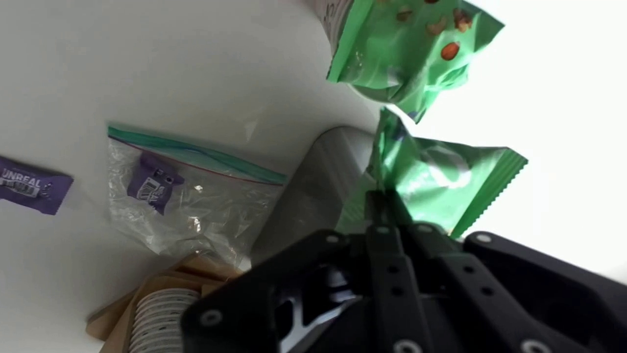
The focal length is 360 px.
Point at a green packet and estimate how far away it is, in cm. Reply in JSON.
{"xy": [449, 177], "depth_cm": 16.0}
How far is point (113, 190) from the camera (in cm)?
38.0
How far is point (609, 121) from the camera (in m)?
0.491
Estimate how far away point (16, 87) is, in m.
0.303
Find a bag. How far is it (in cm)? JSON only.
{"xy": [192, 196], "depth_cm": 39.4}
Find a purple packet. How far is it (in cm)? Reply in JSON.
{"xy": [36, 188], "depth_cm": 34.8}
